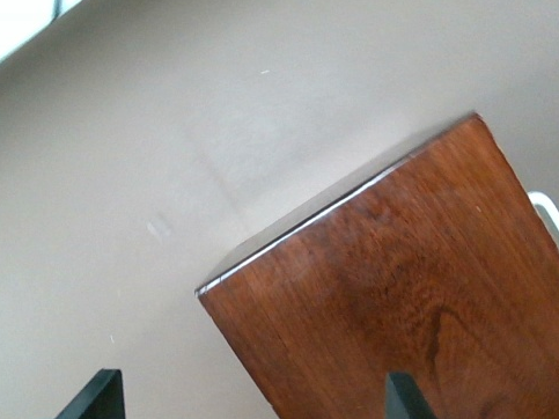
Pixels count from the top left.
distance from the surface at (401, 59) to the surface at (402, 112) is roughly 6.1 cm
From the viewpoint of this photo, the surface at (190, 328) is 56.9 cm away.
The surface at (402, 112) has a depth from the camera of 54.6 cm.
